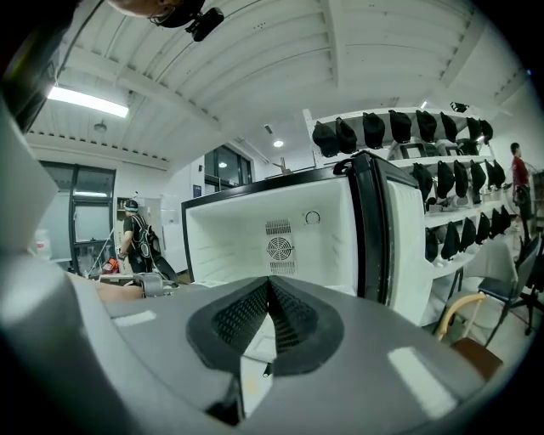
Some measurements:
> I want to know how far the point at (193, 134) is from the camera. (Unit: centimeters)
212.2
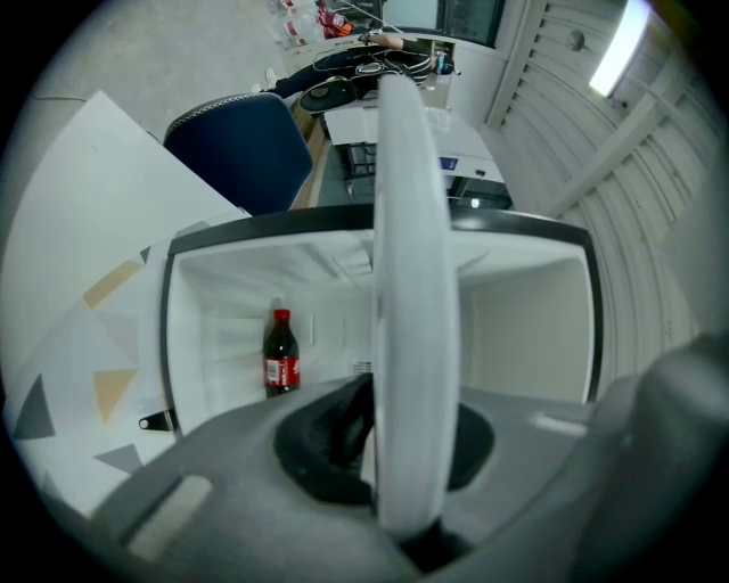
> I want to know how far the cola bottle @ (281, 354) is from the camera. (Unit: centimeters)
28.6
